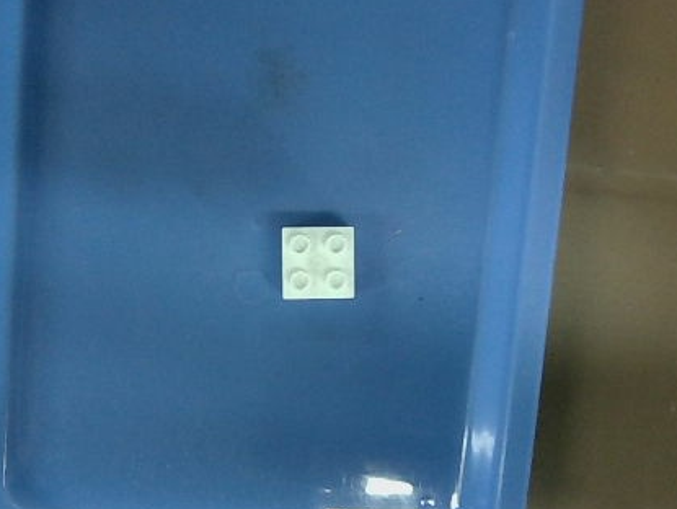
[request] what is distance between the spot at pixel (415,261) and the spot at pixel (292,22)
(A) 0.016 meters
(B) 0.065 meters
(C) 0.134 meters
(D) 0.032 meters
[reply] C
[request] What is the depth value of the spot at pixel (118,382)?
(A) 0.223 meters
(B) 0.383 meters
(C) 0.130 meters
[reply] B
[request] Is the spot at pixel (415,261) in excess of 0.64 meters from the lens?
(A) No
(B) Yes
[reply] A
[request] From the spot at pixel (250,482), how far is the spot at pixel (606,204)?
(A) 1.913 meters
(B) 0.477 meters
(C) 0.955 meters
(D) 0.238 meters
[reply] D
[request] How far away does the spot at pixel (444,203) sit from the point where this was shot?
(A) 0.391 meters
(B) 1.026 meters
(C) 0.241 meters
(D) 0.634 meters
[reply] A
